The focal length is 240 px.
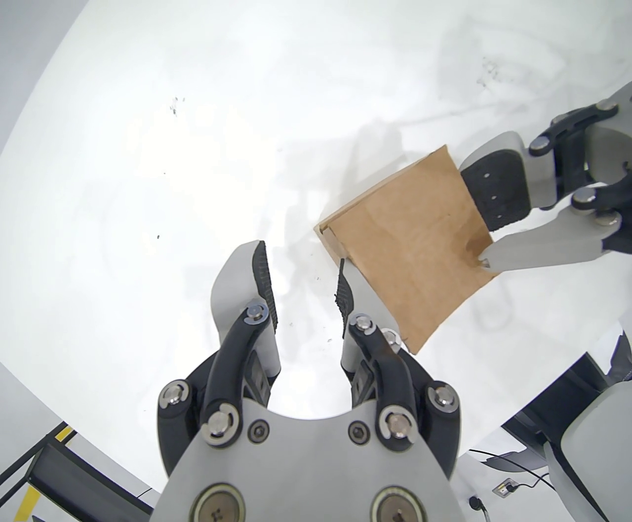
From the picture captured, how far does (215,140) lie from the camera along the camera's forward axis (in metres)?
0.20

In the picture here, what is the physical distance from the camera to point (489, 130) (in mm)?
191

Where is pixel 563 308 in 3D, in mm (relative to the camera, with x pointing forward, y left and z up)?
(217, -255, -41)

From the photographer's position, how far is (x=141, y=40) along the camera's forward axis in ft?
0.61

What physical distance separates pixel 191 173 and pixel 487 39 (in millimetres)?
277

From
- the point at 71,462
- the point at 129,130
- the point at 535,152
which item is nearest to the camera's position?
the point at 535,152

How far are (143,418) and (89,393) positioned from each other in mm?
71

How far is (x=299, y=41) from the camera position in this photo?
18.3cm

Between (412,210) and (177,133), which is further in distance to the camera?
(177,133)

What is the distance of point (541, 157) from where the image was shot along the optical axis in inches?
4.30

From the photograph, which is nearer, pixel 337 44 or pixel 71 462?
pixel 337 44

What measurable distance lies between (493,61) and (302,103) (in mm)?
164

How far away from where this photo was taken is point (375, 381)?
7.0 centimetres

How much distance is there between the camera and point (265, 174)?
0.673 feet

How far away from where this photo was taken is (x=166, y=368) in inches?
9.74

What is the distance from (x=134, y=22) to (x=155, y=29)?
0.073 feet

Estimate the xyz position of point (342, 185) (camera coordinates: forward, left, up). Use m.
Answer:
(0.205, -0.031, 0.071)

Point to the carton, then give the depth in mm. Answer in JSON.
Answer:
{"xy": [414, 257], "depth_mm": 125}
